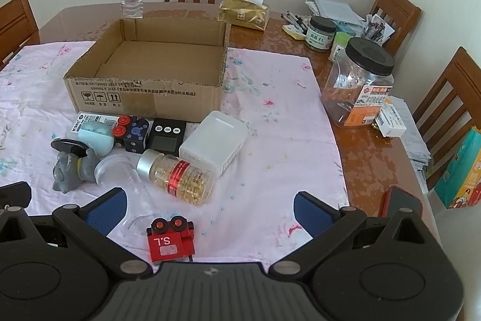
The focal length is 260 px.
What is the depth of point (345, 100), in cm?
40.2
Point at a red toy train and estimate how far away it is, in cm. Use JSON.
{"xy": [170, 239], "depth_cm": 25.4}
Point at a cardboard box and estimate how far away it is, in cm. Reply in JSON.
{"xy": [149, 68], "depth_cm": 48.0}
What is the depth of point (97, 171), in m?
0.285
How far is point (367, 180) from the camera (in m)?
0.349
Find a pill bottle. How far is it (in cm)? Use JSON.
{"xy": [170, 173], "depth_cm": 29.4}
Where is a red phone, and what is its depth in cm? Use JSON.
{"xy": [396, 198], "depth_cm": 31.1}
